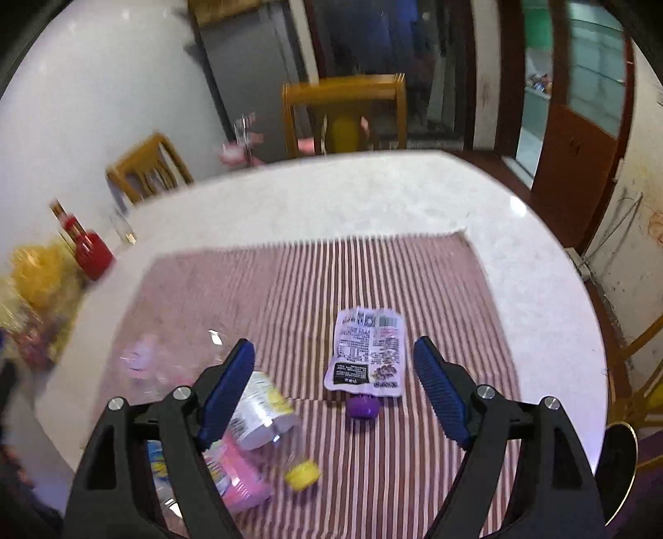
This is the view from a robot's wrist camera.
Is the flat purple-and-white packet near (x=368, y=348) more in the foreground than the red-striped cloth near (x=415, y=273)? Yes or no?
Yes.
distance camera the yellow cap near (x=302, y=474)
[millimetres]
Approximately 156 millimetres.
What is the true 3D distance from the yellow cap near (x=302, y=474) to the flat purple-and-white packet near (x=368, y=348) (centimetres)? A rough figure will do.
Approximately 14 centimetres.
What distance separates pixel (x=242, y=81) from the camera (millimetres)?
Approximately 1243 millimetres.
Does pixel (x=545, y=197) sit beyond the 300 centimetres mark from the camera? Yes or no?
No.
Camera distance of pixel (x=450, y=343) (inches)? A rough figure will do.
Approximately 10 inches.
